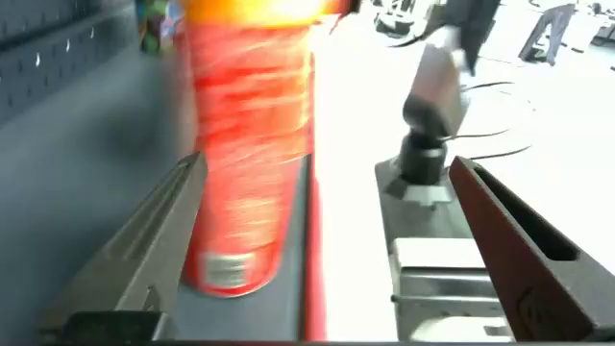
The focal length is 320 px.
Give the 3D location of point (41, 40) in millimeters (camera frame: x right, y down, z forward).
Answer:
(-285, -146, 335)

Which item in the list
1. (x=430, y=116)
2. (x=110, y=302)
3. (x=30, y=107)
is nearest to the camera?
(x=110, y=302)

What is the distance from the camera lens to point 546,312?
0.075 meters

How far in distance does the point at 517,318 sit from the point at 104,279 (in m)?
0.106

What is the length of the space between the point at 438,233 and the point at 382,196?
101 mm

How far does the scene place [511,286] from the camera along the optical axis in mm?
89

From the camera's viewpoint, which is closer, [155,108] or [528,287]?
[528,287]

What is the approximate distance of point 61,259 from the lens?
204 mm

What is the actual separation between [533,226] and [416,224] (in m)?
0.396

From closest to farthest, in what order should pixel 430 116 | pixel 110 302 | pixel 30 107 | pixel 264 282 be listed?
pixel 110 302 → pixel 264 282 → pixel 30 107 → pixel 430 116

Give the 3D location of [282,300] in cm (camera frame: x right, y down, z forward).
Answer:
(-1.6, 7.9, 20.0)

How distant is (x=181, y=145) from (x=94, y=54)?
22.5cm

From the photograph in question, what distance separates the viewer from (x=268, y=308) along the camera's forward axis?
0.196 metres

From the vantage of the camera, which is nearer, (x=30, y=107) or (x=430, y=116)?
(x=30, y=107)

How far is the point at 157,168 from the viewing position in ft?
0.952

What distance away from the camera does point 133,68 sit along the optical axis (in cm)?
44.0

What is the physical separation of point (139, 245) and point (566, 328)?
0.102m

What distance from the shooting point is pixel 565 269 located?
7.4 cm

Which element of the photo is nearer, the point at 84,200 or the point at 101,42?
the point at 84,200

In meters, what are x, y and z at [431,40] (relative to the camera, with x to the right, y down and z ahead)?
(0.167, -0.182, 0.418)

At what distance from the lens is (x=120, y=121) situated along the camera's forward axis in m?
0.338

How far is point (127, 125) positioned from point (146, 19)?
22.3cm

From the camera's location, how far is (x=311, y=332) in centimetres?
18.7
